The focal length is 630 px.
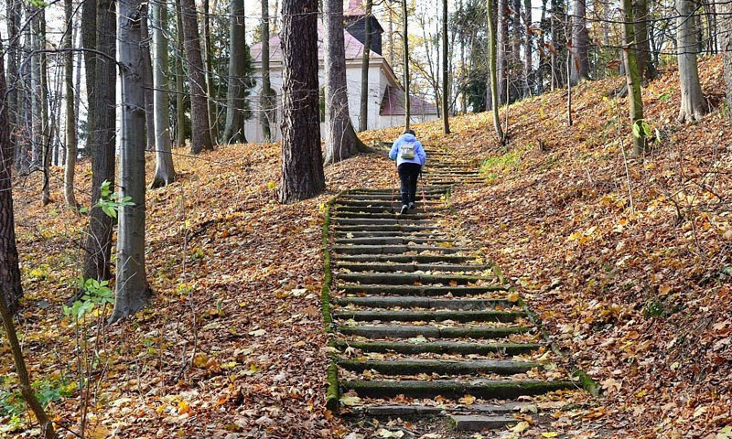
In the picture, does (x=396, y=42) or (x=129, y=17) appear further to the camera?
(x=396, y=42)

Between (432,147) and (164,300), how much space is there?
1315cm

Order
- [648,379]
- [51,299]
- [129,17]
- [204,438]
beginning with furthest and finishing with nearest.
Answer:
[51,299]
[129,17]
[648,379]
[204,438]

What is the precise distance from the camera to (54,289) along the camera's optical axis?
37.1 feet

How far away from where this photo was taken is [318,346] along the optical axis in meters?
6.72

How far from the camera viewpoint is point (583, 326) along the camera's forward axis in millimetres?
7020

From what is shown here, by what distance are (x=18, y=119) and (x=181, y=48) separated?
30.8 feet

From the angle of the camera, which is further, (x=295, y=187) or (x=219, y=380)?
(x=295, y=187)

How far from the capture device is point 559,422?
539 centimetres

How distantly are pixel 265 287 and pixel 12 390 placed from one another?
10.8 ft

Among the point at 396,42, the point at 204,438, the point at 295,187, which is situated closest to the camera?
the point at 204,438

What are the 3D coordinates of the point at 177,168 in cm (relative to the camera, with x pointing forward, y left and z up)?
(1969, 593, 159)

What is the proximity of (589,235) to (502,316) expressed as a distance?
2.19m

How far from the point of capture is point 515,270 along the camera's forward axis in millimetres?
9281

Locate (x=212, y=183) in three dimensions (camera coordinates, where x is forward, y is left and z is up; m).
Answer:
(17.05, 4.17, 0.98)

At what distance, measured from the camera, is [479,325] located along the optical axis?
7.70 metres

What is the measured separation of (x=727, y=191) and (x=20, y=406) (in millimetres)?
8448

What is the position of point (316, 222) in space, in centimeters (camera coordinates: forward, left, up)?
(1148, 91, -6)

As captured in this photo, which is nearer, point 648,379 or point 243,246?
point 648,379

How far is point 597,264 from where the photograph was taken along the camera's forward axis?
809 centimetres

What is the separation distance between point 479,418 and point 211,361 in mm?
2725

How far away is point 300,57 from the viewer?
12.7 metres

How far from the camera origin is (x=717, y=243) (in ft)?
22.7
